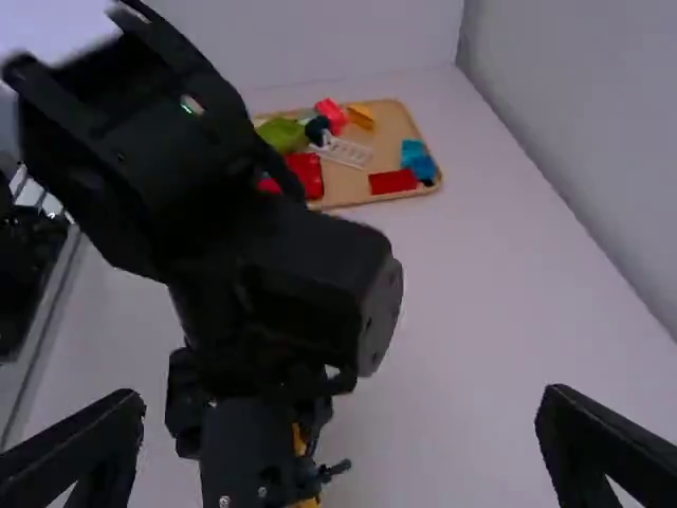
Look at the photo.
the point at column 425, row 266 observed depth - 51 cm.
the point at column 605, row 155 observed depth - 52 cm.
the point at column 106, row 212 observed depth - 15 cm.
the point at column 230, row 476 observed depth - 21 cm.
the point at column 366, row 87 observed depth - 82 cm.
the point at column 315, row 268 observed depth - 16 cm.
